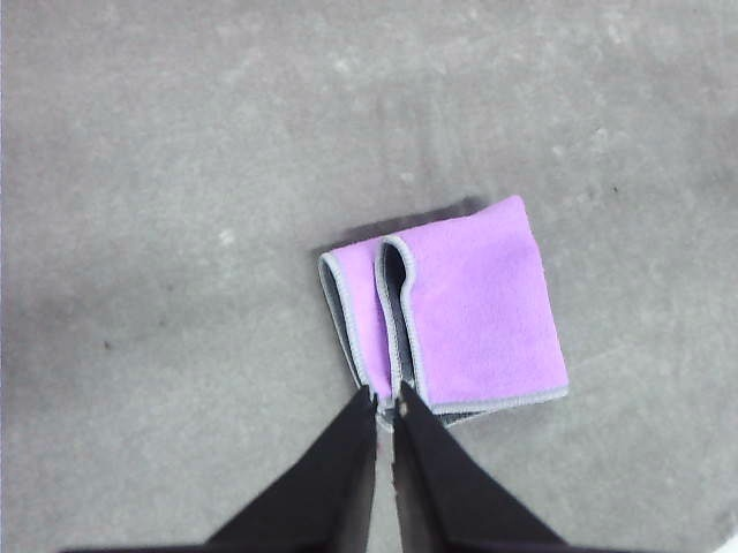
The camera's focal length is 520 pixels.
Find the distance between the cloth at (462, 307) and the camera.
Roughly 335mm
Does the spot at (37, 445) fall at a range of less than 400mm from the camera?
Yes
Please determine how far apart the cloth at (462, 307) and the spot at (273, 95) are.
Roughly 186mm
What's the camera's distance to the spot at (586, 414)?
Roughly 354mm
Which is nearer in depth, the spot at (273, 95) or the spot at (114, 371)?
The spot at (114, 371)
